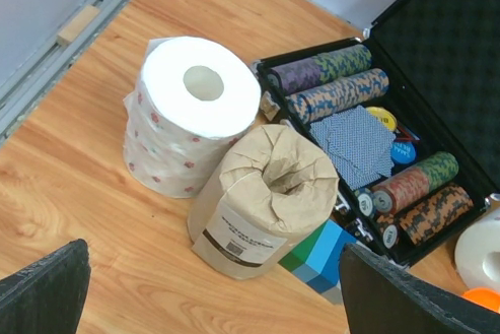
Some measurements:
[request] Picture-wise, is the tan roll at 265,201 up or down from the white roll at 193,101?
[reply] down
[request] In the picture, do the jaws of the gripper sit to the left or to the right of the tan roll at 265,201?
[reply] left
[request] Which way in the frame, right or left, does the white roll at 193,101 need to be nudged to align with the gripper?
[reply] right
